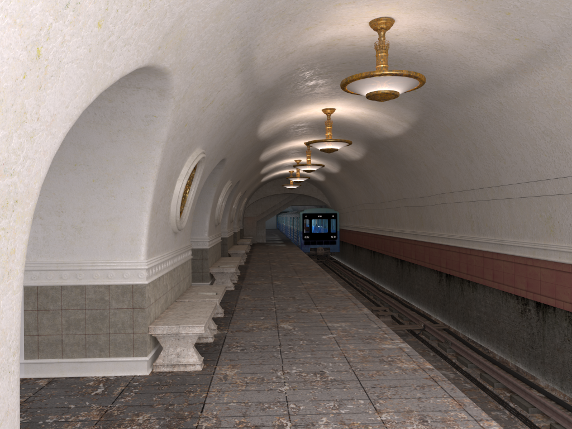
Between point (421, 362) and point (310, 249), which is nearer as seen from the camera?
point (421, 362)

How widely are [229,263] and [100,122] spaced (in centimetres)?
802

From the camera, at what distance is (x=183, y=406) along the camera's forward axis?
4.41 m

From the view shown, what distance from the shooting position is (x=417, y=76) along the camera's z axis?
5.58 m

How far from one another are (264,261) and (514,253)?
11158mm

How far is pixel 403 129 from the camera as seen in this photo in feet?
35.5

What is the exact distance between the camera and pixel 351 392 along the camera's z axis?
4.72 meters

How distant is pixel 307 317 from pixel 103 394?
408 cm

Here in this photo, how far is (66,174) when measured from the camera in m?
5.14

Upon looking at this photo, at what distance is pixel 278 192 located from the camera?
2997cm

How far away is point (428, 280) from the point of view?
43.7 ft

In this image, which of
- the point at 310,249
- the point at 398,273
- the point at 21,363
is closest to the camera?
the point at 21,363

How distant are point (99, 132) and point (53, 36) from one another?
268cm

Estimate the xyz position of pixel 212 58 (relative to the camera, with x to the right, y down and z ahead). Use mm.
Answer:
(-694, -1474, 4677)

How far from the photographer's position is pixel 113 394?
4727 millimetres

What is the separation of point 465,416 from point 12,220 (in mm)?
3692

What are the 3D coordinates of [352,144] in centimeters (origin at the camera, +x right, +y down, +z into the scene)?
(197, -205, 1460)

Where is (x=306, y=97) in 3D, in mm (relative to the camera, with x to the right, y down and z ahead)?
(385, -2209, 9352)

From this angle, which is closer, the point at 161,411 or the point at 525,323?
the point at 161,411

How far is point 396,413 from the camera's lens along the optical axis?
166 inches

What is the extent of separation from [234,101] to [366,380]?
3.98m

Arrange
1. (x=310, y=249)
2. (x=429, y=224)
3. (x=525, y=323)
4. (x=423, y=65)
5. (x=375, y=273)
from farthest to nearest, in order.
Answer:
1. (x=310, y=249)
2. (x=375, y=273)
3. (x=429, y=224)
4. (x=525, y=323)
5. (x=423, y=65)

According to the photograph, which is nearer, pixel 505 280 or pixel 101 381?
pixel 101 381
